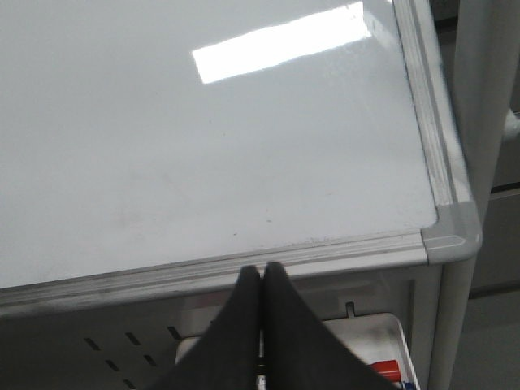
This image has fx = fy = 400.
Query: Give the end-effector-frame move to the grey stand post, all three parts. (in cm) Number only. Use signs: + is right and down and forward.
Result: (10.2, -7.3, 9.2)
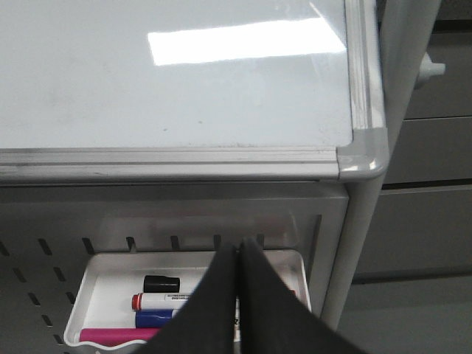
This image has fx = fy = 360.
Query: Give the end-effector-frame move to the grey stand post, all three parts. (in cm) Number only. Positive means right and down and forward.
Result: (9.6, -7.8, 11.9)
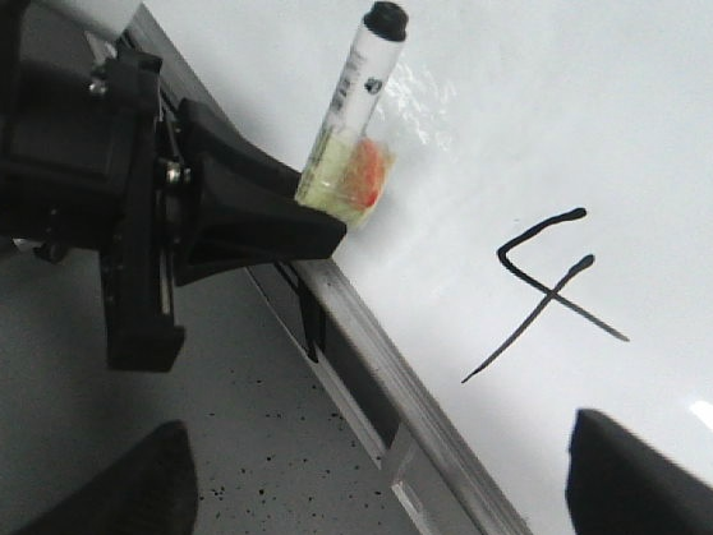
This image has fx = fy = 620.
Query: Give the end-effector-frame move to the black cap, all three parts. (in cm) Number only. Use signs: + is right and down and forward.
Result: (0.3, -8.2, 11.8)
